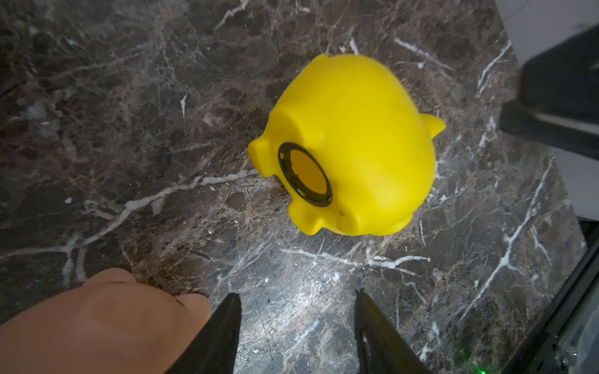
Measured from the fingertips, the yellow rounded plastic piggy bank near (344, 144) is 7 centimeters away.
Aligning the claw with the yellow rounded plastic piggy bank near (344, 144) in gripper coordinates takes 2 centimeters to the right and 6 centimeters up.
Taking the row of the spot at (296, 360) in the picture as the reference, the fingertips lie above it.
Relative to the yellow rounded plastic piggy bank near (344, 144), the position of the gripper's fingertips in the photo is lower.
